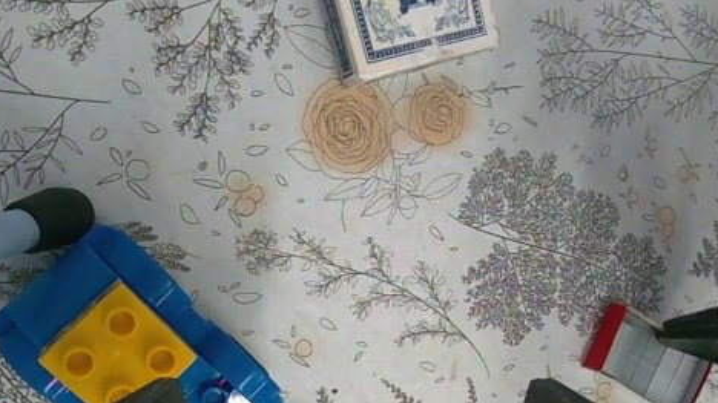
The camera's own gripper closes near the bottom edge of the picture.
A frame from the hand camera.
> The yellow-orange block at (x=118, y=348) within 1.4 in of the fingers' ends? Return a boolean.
false
